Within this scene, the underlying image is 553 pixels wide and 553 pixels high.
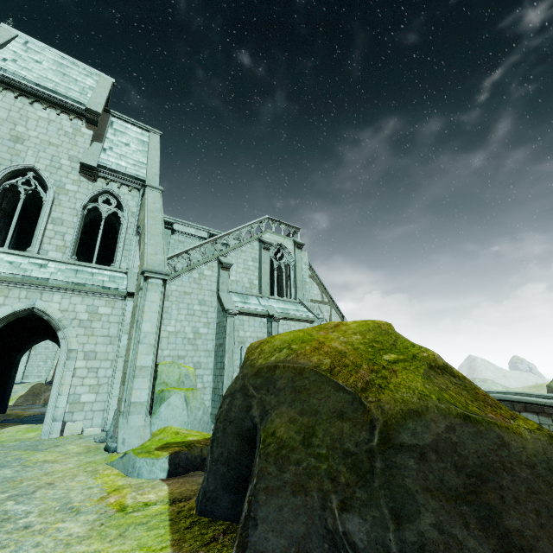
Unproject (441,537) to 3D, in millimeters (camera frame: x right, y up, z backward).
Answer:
(1485, -2358, -2494)

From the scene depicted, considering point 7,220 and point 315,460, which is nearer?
point 315,460

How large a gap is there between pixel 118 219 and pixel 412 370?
18.2m

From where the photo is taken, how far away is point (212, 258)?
1788 cm

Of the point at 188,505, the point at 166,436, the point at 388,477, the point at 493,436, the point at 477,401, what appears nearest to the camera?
the point at 388,477

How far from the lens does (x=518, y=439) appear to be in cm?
307

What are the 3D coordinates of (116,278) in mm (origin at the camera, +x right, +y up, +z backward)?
(-7767, -105, -13398)

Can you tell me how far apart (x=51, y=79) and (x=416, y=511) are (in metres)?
22.3

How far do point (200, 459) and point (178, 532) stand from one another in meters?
3.24

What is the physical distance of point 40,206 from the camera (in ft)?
55.7

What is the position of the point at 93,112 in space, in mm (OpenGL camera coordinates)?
(-9775, 8758, -14789)

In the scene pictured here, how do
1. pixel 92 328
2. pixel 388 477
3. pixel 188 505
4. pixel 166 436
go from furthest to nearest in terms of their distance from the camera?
pixel 92 328 → pixel 166 436 → pixel 188 505 → pixel 388 477

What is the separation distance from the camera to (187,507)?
473cm

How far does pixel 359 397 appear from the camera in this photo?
145 inches

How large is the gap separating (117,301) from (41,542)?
34.0 ft

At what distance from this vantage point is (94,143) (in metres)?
15.4

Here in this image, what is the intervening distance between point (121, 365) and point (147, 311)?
4264 millimetres

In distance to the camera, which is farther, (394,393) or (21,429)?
(21,429)

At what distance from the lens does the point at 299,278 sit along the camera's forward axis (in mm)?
21562

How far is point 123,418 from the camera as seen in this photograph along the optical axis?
855 cm

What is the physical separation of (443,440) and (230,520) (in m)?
3.44

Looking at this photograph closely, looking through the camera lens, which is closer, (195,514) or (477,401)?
(477,401)

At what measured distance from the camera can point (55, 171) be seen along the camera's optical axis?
13.6 meters
